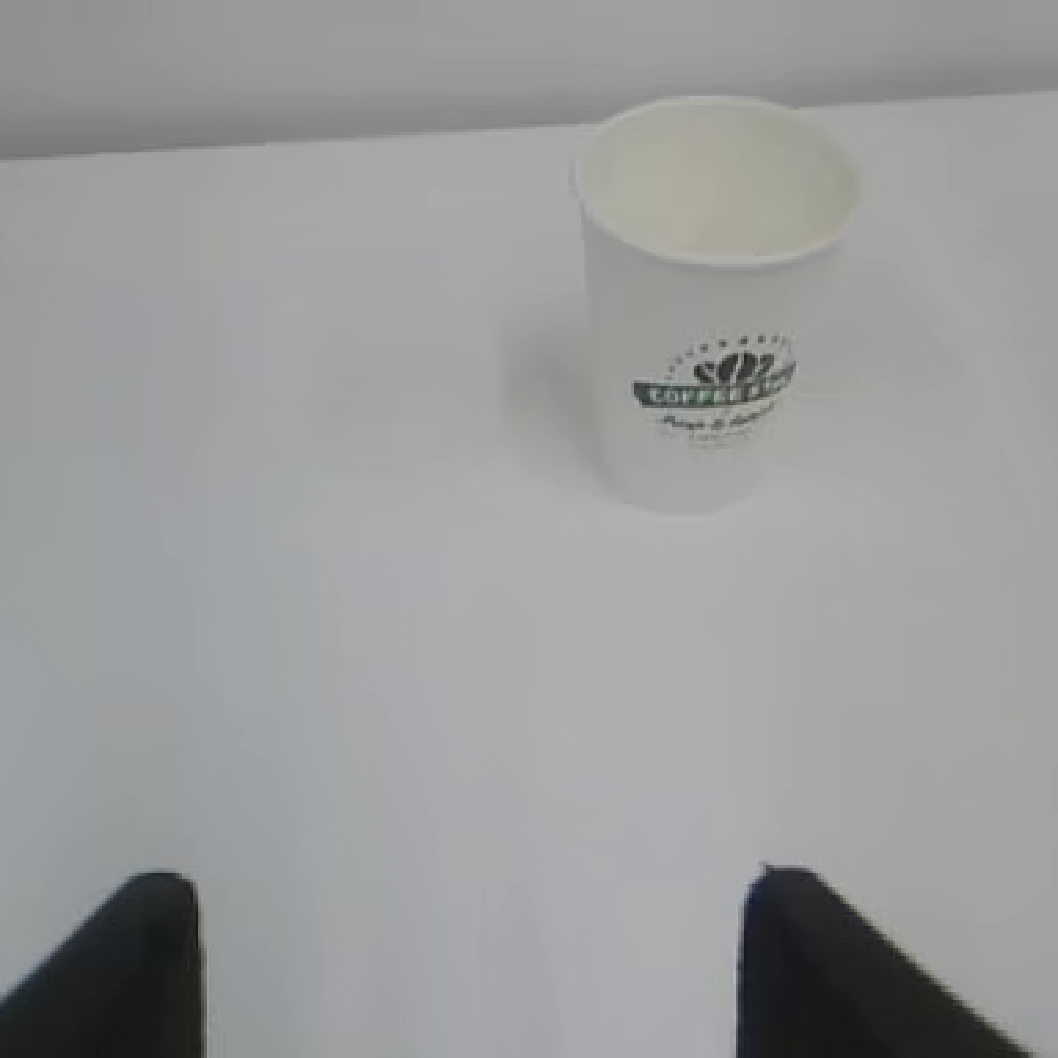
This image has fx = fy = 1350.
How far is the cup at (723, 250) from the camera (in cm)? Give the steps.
Physical size ≈ 12.7 cm
Edges: (711, 98), (743, 485)
Size in pixels = √((743 − 711)² + (485 − 98)²) = 388 px
Depth = focal length × physical size / size in pixels = 1350 × 12.7 / 388 = 44.2 cm
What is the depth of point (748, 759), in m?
0.415
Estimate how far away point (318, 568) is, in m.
0.471
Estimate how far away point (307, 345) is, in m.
0.546
